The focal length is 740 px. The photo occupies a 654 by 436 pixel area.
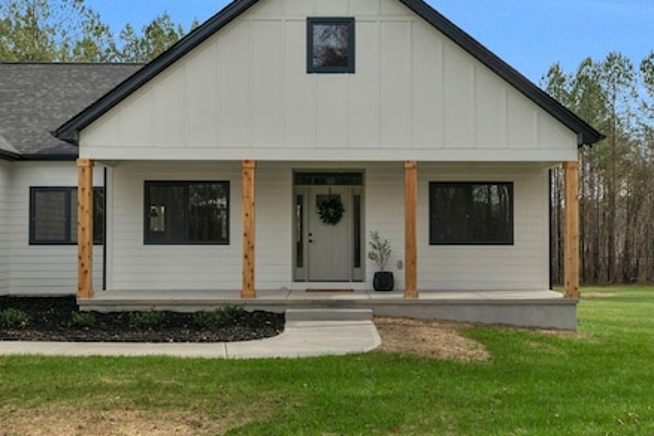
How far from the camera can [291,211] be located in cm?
1438

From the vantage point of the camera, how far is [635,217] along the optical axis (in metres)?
34.4

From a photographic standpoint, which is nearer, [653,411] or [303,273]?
[653,411]

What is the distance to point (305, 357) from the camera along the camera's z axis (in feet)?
28.9

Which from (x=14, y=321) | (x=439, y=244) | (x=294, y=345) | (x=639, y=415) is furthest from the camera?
(x=439, y=244)

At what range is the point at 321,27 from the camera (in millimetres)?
12827

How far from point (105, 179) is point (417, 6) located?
6.86 m

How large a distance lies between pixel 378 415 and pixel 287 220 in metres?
8.44

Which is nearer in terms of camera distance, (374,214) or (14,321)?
(14,321)

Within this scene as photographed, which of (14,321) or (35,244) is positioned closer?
(14,321)

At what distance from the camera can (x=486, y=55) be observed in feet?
40.9

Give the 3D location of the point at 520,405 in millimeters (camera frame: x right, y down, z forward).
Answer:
(1730, 1673, 6610)

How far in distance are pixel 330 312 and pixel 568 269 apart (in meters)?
4.21

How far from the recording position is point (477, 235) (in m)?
14.4

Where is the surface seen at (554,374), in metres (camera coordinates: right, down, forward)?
(2.55, 1.74, 8.25)

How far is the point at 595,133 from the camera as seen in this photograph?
12.7 meters

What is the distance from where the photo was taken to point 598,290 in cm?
3018

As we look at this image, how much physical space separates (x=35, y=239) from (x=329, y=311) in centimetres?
721

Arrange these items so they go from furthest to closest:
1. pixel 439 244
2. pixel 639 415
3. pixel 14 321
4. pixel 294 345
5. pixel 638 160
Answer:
1. pixel 638 160
2. pixel 439 244
3. pixel 14 321
4. pixel 294 345
5. pixel 639 415

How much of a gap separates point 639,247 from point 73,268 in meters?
27.3

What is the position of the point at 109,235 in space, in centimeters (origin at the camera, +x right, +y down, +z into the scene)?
(-424, 33, 1445)

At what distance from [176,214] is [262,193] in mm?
1726

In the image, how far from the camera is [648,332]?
42.9 feet
